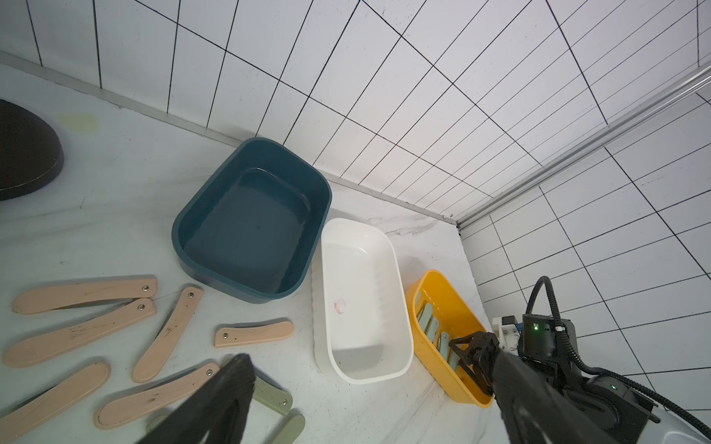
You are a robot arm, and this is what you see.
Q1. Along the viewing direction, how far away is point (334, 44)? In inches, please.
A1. The depth is 15.1 inches.

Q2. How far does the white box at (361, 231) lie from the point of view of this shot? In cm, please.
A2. Depth: 48.4 centimetres.

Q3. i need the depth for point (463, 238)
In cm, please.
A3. The camera is 91.1 centimetres from point (463, 238).

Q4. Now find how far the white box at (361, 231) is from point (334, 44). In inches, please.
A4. Somewhere around 11.5 inches.

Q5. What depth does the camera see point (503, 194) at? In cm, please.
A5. The depth is 80.6 centimetres.

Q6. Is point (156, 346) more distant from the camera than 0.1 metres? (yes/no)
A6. yes

